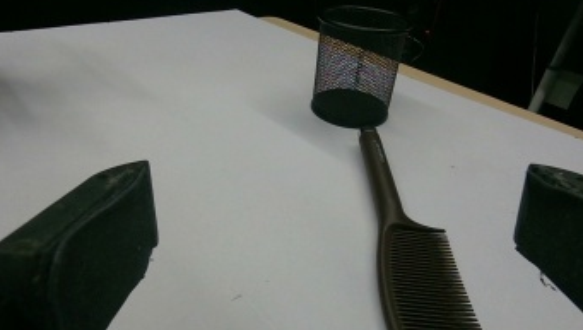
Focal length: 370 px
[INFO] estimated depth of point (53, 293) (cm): 5.5
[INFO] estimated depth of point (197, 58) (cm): 48.9
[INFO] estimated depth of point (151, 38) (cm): 54.0
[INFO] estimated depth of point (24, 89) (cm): 38.0
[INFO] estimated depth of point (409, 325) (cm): 18.8
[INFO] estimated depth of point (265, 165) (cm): 30.6
